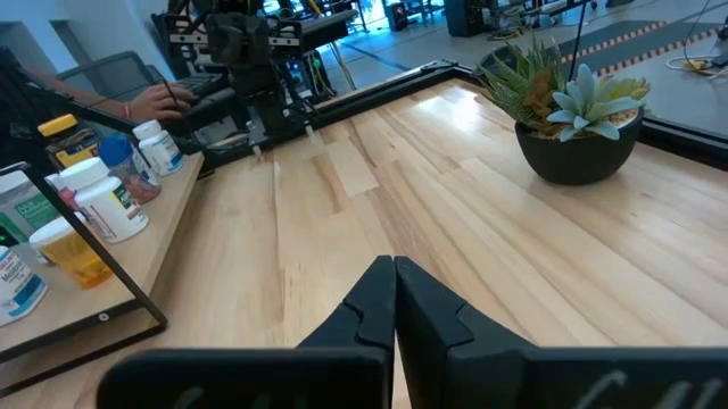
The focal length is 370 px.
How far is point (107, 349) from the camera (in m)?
0.345
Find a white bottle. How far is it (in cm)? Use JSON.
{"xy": [112, 210], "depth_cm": 42.3}
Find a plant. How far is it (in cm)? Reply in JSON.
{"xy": [587, 106], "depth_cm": 28.9}
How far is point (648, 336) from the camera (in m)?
0.215
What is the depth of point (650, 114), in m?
0.378
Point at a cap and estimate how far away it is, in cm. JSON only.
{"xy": [89, 170], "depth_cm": 40.3}
